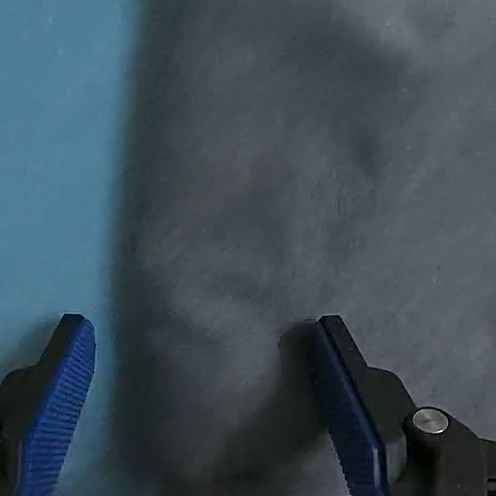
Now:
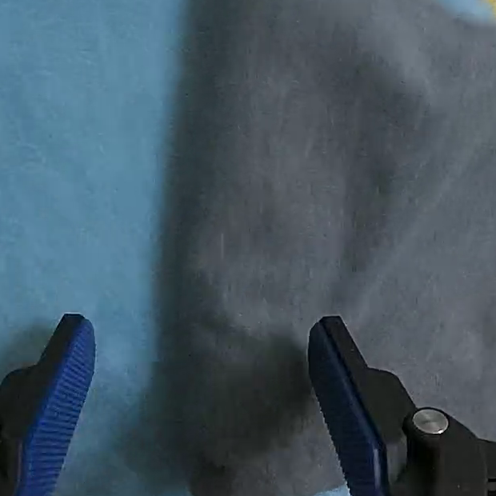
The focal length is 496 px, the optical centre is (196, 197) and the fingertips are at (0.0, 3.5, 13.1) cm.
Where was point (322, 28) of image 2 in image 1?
out of view
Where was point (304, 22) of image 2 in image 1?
out of view
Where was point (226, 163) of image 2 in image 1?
[187, 145]
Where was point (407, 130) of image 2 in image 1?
[394, 104]
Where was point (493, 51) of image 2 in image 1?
[488, 18]
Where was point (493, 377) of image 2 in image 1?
out of view
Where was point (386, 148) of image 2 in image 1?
[371, 124]
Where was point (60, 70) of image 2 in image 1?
[10, 57]
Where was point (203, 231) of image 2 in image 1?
[161, 224]
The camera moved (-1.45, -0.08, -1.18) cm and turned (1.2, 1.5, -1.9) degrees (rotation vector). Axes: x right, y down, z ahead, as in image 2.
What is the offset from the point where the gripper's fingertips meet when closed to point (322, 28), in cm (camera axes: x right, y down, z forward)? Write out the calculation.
Same point in image 1: out of view, so can't triangulate
Estimated depth: about 14.5 cm
Right of the camera: about 3.9 cm
Down from the camera: about -5.3 cm
Offset = (right, down, depth) - fingertips = (3.9, -5.3, 14.5) - (0.0, 3.5, 13.1) = (3.9, -8.8, 1.4) cm
Between the fingers? no
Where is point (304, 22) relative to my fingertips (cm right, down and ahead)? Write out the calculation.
Same point in image 1: out of view, so can't triangulate
Estimated depth: about 14.4 cm
Right of the camera: about 3.3 cm
Down from the camera: about -5.4 cm
Offset = (right, down, depth) - fingertips = (3.3, -5.4, 14.4) - (0.0, 3.5, 13.1) = (3.3, -8.9, 1.3) cm
Between the fingers? no
